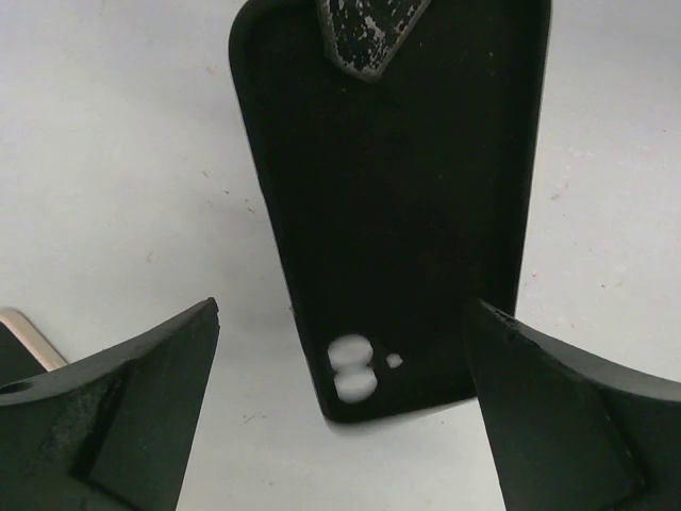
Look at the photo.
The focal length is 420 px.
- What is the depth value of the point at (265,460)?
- 23.4 centimeters.
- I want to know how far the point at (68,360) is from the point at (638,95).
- 33.6 centimeters.
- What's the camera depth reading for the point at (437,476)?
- 22.3 centimeters.
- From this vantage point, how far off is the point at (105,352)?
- 9.8 centimeters.
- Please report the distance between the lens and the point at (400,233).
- 21.3 centimeters.
